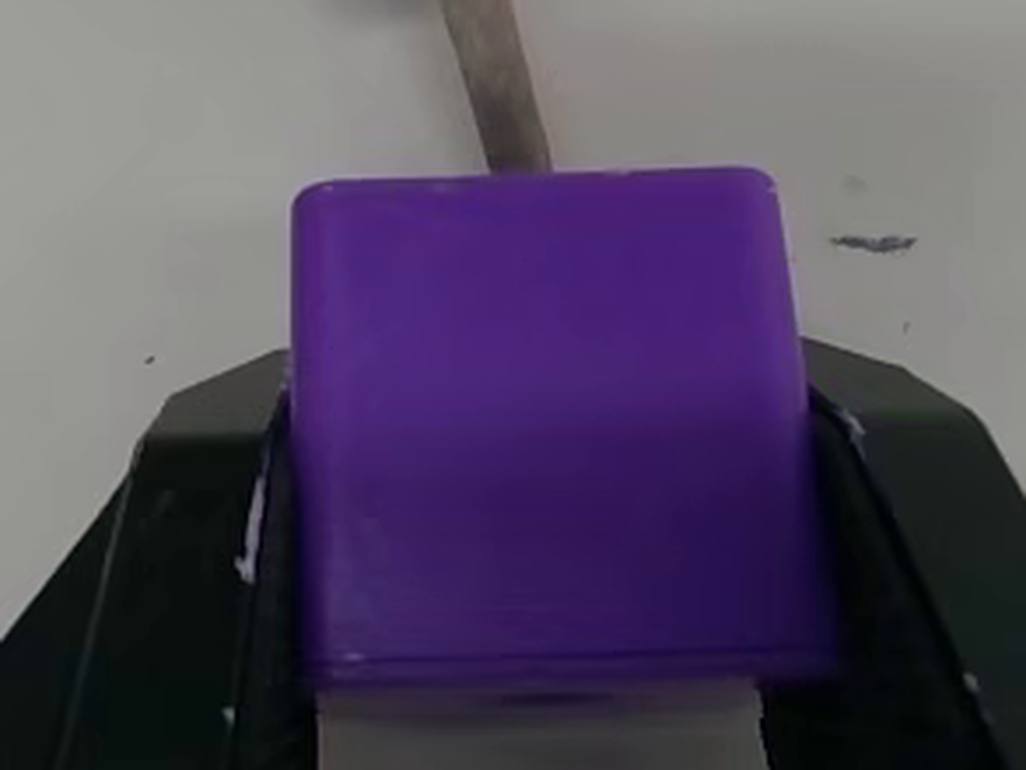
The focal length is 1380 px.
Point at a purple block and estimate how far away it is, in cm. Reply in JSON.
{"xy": [548, 400], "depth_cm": 7.5}
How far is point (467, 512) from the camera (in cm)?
7.4
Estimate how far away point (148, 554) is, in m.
0.069
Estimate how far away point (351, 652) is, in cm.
7.2
